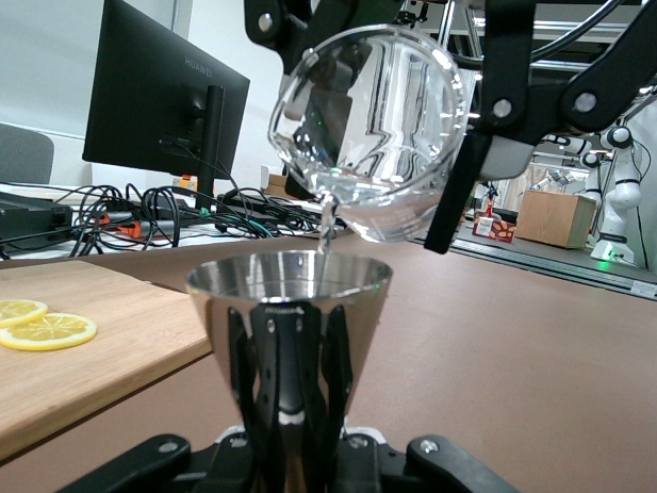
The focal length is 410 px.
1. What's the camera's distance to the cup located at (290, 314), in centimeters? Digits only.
8.3
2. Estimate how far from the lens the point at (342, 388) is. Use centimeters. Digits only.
9.3
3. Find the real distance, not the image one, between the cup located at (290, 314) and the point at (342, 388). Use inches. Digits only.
0.9
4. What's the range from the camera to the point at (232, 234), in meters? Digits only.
0.950
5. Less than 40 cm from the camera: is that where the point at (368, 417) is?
Yes.
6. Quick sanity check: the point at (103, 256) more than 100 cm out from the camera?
No.
